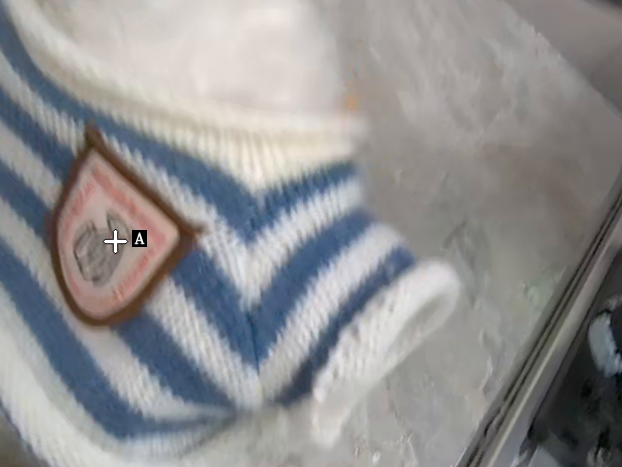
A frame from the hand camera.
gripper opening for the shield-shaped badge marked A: 3.0 centimeters
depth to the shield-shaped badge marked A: 13.4 centimeters
